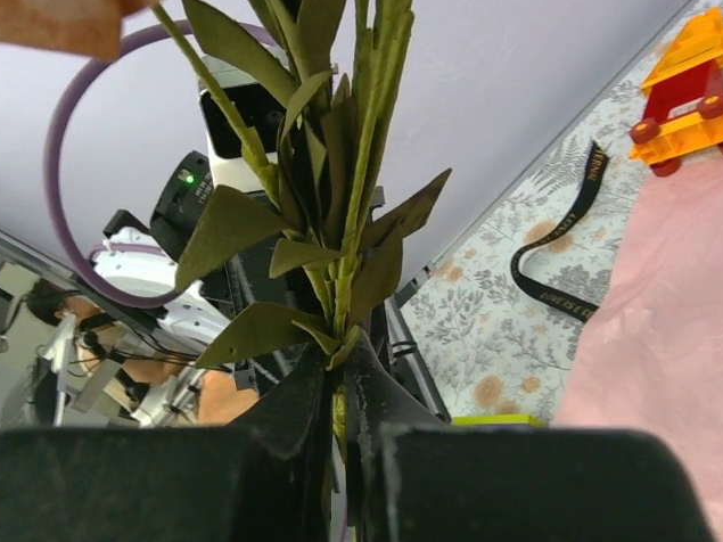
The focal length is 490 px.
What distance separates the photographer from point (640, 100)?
2.113ft

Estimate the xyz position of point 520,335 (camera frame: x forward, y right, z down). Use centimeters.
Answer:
(57.4, 18.3, 7.4)

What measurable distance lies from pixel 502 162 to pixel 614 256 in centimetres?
34.6

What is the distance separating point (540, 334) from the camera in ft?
1.82

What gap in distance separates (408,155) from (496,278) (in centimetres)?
26.1

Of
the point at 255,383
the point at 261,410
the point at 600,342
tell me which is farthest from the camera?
the point at 600,342

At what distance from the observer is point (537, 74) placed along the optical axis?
2.553 ft

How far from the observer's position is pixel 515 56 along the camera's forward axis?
758mm

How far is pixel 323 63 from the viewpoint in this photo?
4.41 inches

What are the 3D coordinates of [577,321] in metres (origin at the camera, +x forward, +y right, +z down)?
(0.524, 0.227, 0.053)

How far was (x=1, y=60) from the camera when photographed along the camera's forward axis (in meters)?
0.62

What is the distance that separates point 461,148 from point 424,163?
65 millimetres

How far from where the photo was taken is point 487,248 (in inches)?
28.12

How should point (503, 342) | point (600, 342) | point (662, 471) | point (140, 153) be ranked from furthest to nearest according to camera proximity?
point (140, 153) > point (503, 342) > point (600, 342) > point (662, 471)

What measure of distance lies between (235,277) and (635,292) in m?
0.42

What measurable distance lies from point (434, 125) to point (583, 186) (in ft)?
0.88

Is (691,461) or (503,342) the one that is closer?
(691,461)

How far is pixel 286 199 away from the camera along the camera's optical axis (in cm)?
11.9

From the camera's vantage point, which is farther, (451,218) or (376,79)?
(451,218)

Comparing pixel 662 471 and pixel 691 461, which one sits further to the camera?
pixel 691 461

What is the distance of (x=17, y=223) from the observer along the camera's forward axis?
0.73 m

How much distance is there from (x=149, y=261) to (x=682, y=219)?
20.26 inches

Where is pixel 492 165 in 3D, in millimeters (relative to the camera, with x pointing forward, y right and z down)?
(835, 219, -176)
